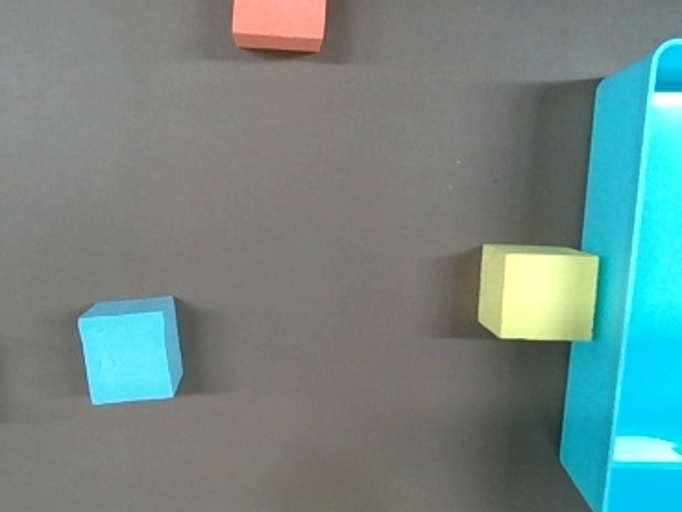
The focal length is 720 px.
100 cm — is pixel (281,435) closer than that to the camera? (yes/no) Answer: Yes
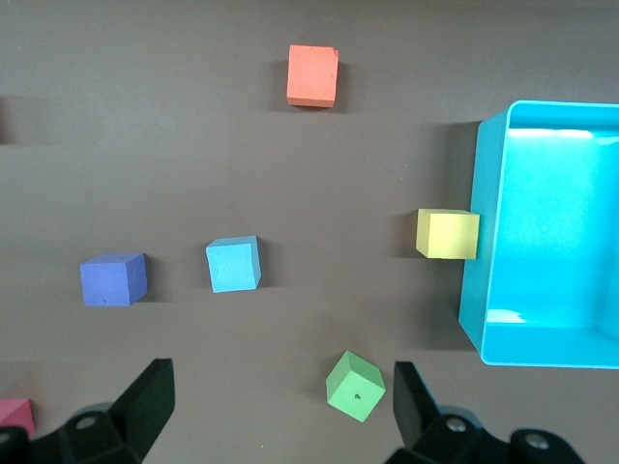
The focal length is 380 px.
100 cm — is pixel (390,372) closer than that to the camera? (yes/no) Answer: Yes
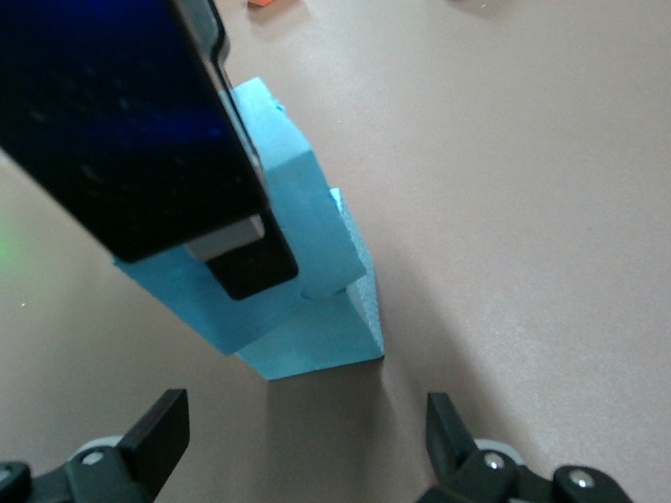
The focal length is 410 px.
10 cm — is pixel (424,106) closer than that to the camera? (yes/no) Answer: No
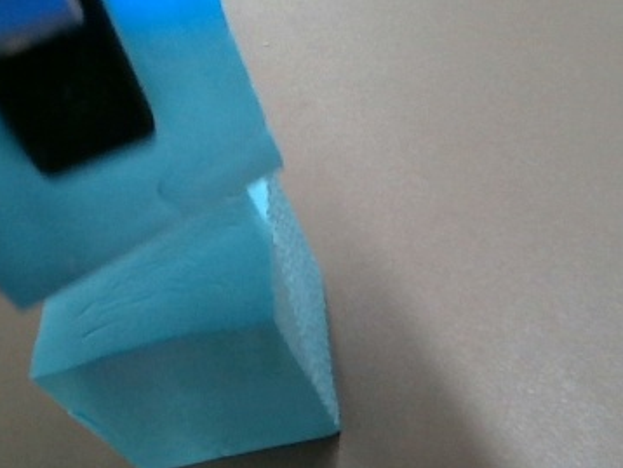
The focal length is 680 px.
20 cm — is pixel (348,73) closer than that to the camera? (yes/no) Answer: No
